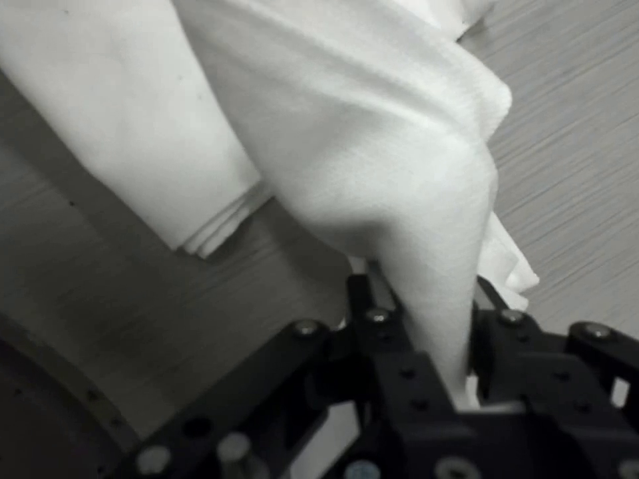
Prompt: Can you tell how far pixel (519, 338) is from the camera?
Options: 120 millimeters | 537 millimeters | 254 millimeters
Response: 120 millimeters

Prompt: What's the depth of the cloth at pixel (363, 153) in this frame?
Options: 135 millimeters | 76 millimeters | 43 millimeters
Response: 135 millimeters

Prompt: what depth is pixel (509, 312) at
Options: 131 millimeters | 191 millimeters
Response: 131 millimeters

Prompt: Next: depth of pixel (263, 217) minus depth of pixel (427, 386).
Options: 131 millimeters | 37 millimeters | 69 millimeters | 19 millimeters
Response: 131 millimeters

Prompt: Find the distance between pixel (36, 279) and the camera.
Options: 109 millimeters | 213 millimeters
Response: 213 millimeters

